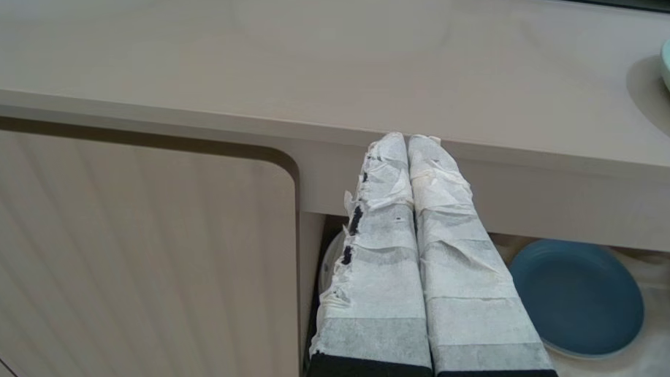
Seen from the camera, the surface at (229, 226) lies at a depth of 15 inches.
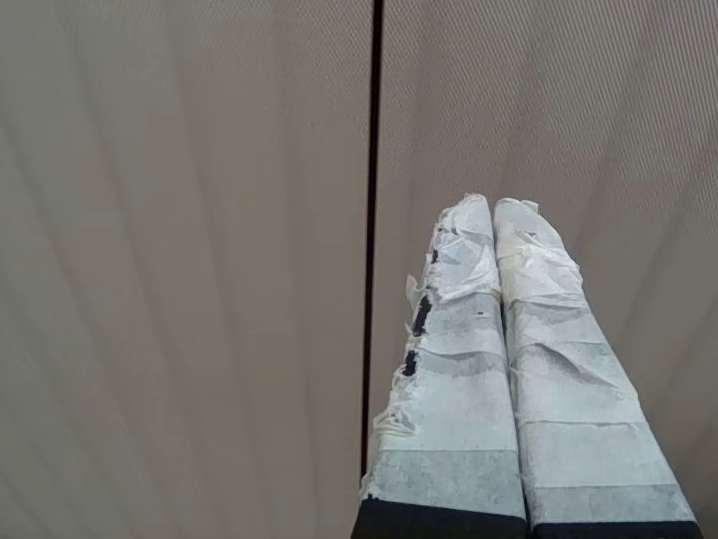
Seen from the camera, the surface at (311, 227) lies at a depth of 22 inches.
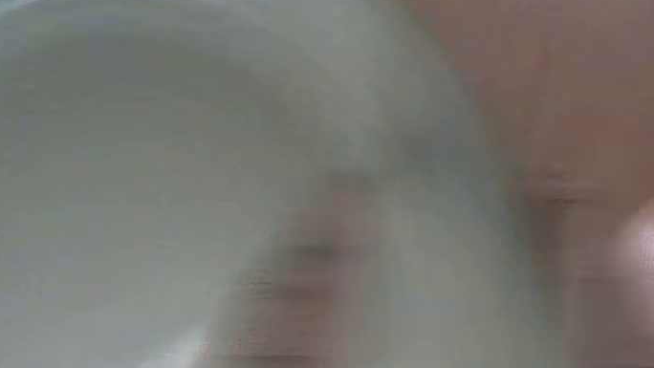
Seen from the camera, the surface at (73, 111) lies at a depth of 6 inches.
